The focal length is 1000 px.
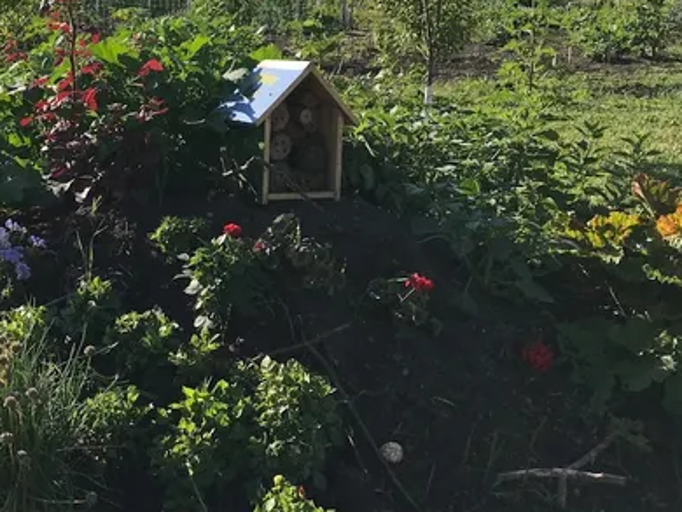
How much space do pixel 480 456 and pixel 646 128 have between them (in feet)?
26.6

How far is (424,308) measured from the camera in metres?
3.43

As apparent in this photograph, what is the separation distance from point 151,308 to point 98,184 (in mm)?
593

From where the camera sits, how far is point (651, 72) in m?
15.8

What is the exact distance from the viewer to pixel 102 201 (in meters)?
3.72

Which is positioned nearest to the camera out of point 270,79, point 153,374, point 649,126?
point 153,374

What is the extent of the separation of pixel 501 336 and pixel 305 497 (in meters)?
1.10

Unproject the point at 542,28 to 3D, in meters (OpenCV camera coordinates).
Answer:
(1.75, -1.99, 8.83)

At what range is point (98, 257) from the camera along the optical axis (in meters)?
3.52

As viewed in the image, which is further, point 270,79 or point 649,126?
point 649,126

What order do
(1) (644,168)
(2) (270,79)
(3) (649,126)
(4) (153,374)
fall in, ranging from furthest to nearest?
(3) (649,126) → (1) (644,168) → (2) (270,79) → (4) (153,374)

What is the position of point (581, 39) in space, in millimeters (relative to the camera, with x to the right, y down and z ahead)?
(4087, -3714, 17358)

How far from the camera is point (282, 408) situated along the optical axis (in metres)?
2.82

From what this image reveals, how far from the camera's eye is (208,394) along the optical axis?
9.57 feet

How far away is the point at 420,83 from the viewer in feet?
36.0

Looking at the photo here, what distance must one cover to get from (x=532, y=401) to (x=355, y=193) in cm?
116

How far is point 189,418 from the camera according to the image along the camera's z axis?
2.84m

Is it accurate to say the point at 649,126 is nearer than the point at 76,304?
No

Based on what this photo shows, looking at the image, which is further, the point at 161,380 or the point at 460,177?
the point at 460,177

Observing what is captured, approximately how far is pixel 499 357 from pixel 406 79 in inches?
274

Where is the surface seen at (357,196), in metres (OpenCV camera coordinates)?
(0.07, -0.24, 4.12)

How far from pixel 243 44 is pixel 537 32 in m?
5.38

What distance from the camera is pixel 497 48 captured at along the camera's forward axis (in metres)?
18.5
